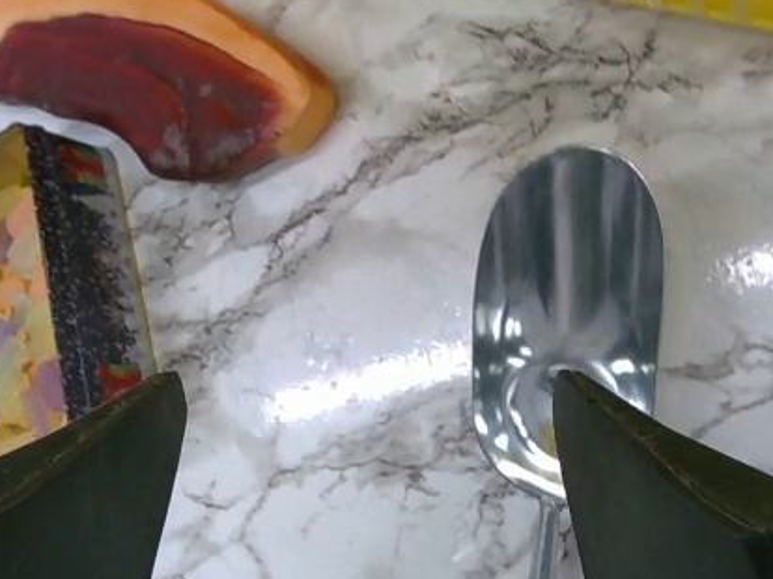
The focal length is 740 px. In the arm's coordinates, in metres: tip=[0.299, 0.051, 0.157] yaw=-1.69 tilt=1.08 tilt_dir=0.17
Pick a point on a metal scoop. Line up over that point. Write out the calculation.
Metal scoop: at (570, 264)
Where the gripper would land: (525, 387)
Error right in the picture ≈ 0.021 m
Error up in the picture ≈ 0.038 m
Picture right, in the arm's axes = (cos(yaw), sin(yaw)) = (cos(-1.69), sin(-1.69)) = (-0.119, -0.993)
Picture up, in the arm's axes = (-sin(yaw), cos(yaw)) = (0.993, -0.119)
Move = error right * picture right + error up * picture up = 0.021 * (-0.119, -0.993) + 0.038 * (0.993, -0.119) = (0.035, -0.025) m
Target = tip + move = (0.299, 0.051) + (0.035, -0.025) = (0.334, 0.026) m
Distance to move = sqrt(0.035^2 + (-0.025)^2) = 0.043 m
Lined up to begin with (within 0.02 m)? 0.043 >= 0.02, so no
